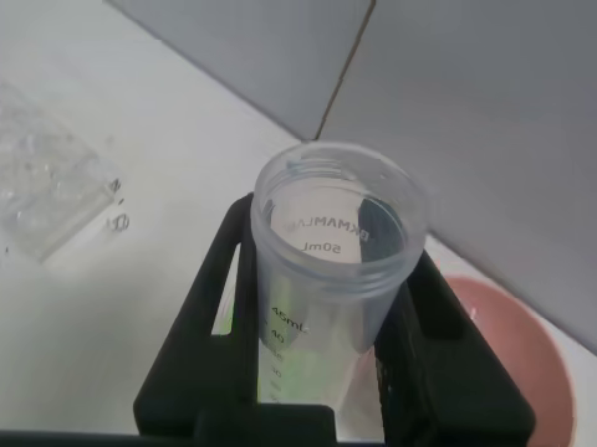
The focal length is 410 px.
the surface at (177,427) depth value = 2.5 inches
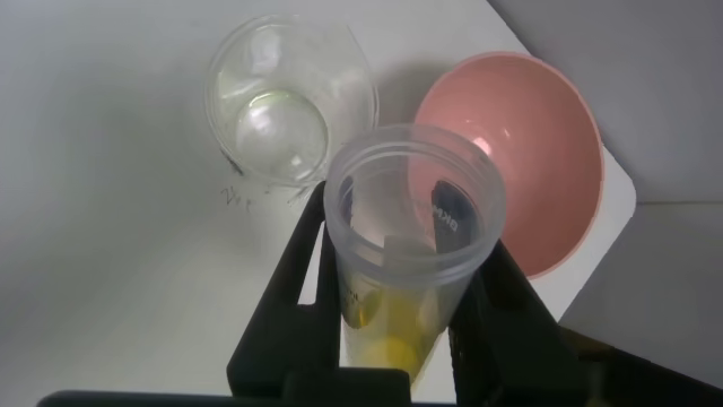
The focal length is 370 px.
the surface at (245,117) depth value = 10.3 inches
